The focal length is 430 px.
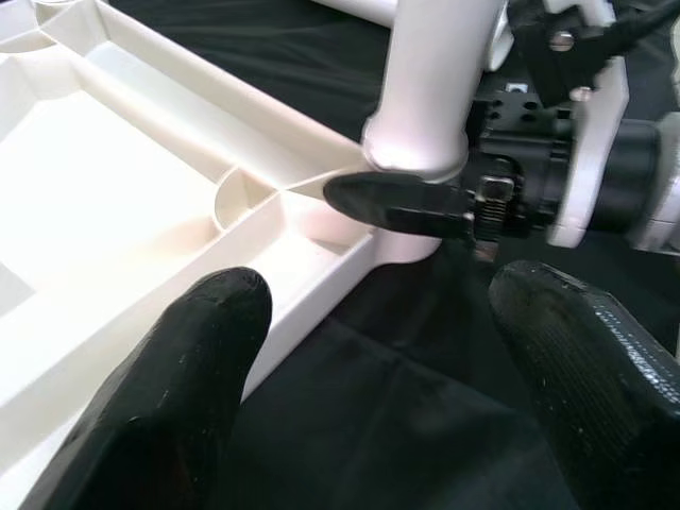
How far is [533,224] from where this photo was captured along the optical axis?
174 mm

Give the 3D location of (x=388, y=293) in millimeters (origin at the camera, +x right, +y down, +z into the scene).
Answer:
(25, 22, 236)

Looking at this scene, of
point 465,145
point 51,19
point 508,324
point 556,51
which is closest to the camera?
point 508,324

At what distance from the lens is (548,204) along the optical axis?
0.548 ft

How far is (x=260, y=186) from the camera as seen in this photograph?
24.2 centimetres

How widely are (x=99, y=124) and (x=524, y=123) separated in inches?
10.25

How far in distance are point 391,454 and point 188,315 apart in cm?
15.0

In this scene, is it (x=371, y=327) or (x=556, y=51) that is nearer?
(x=556, y=51)

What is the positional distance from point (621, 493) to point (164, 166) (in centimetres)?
26.9

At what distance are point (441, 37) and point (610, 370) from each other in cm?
13.6

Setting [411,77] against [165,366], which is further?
[411,77]

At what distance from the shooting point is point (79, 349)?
6.69 inches

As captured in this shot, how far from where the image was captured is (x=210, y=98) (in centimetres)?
28.2

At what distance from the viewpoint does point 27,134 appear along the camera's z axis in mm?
279

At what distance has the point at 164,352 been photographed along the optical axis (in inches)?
2.55

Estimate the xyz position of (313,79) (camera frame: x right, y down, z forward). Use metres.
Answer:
(-0.022, -0.136, 0.338)

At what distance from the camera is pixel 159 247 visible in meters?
0.23

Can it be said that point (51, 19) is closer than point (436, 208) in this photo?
No

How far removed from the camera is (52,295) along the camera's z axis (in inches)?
8.59

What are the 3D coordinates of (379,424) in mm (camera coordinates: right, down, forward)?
(17, 78, 199)

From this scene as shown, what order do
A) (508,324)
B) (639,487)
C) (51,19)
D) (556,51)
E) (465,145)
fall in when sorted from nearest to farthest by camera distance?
(639,487) → (508,324) → (556,51) → (465,145) → (51,19)

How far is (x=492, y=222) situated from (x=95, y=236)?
0.21 meters

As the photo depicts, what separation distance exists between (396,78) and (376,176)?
0.04m
